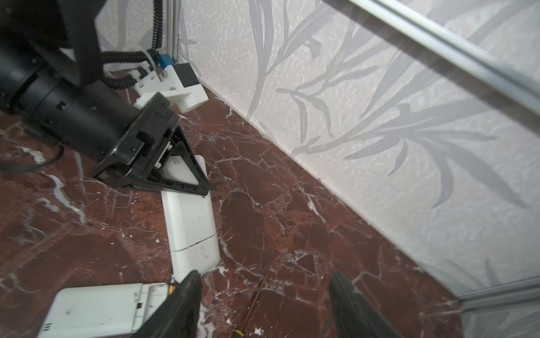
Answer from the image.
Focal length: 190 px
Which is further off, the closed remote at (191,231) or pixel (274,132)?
pixel (274,132)

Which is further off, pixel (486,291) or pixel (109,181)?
pixel (486,291)

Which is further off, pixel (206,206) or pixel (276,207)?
pixel (276,207)

